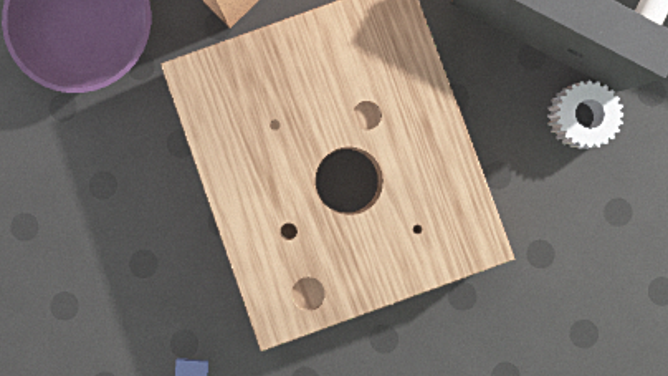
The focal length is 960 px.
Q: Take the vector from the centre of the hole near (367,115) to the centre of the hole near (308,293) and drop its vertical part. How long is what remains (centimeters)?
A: about 10 cm
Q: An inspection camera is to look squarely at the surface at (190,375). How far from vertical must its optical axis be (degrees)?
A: about 0 degrees
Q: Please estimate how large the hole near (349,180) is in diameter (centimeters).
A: about 4 cm
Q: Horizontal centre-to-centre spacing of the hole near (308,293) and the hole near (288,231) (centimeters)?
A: about 4 cm
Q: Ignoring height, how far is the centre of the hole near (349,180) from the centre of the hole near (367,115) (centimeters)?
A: about 4 cm
